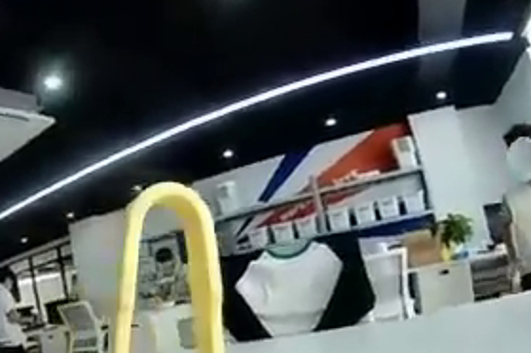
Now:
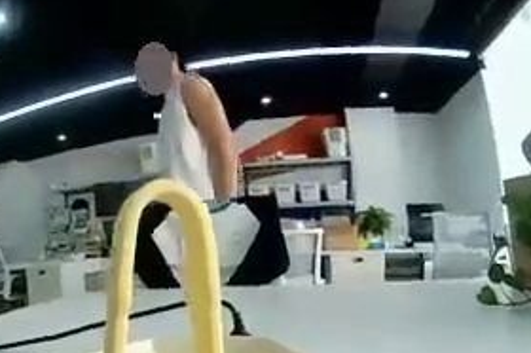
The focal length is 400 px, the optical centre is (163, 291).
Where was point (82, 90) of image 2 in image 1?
[149, 139]
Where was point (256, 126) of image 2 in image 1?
[327, 148]
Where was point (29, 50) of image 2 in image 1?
[89, 108]
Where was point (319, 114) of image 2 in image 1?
[385, 126]
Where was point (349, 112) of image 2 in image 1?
[413, 119]
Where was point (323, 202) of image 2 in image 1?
[402, 215]
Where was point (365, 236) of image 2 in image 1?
[448, 245]
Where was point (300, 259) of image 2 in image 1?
[386, 283]
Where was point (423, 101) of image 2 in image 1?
[480, 93]
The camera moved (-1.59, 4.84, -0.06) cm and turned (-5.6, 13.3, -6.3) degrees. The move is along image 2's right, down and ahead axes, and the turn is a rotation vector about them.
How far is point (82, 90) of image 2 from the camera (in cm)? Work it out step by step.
In image 1: (149, 139)
Lens distortion: too large to triangulate
Depth: about 370.9 cm
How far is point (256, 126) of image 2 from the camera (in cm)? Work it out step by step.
In image 1: (327, 148)
Lens distortion: too large to triangulate
Depth: about 487.6 cm
